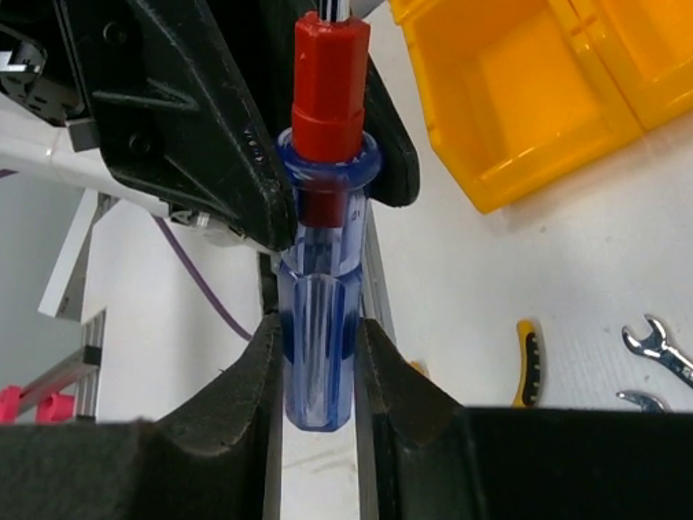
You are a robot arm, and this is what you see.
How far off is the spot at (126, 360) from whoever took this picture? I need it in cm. about 76.9 cm
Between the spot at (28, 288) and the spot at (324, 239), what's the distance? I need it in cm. about 158.9 cm
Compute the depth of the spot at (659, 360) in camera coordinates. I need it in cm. about 32.2 cm
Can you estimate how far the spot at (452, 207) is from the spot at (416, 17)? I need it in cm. about 16.2 cm
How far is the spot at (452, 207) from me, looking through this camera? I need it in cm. about 45.6 cm
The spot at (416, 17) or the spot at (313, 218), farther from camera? the spot at (416, 17)
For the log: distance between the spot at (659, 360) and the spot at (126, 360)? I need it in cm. about 67.6 cm
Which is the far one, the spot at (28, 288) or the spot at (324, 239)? the spot at (28, 288)
